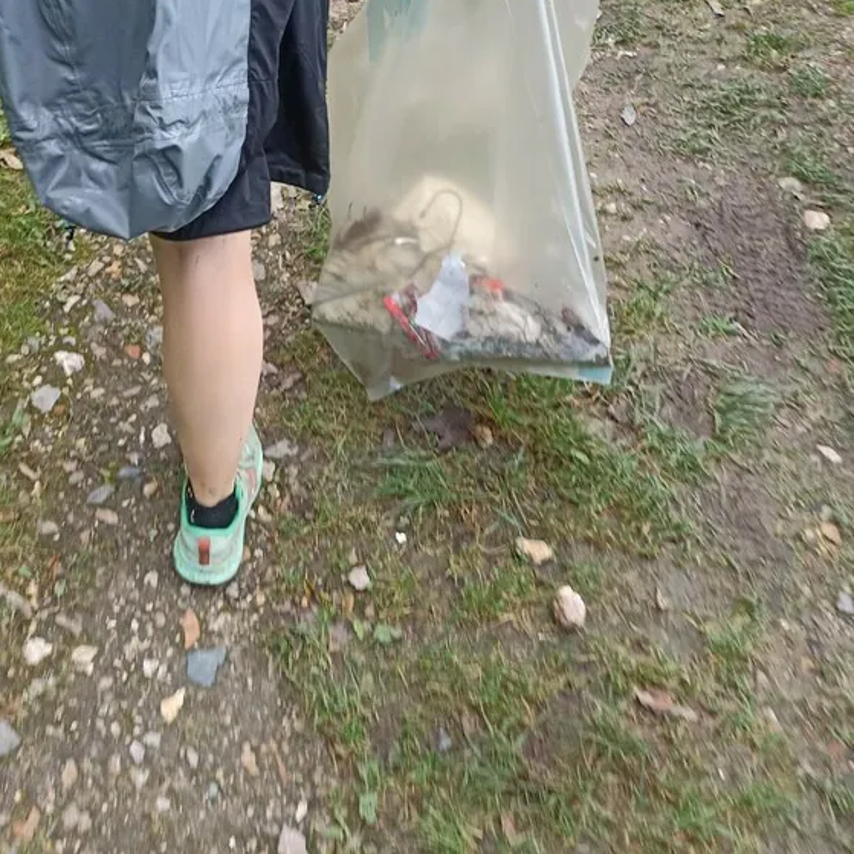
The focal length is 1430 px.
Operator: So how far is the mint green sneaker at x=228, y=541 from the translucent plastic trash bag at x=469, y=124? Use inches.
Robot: Just about 21.0 inches.
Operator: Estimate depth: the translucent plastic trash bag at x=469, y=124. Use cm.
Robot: The translucent plastic trash bag at x=469, y=124 sits about 159.6 centimetres away.
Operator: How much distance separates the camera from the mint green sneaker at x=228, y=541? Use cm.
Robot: It's about 155.6 centimetres away.
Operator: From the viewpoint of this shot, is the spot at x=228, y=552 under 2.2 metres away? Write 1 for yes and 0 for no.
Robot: 1
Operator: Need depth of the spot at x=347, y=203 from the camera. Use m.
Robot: Maybe 1.714 metres.
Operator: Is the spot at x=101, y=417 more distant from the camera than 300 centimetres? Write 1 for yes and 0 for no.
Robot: 0
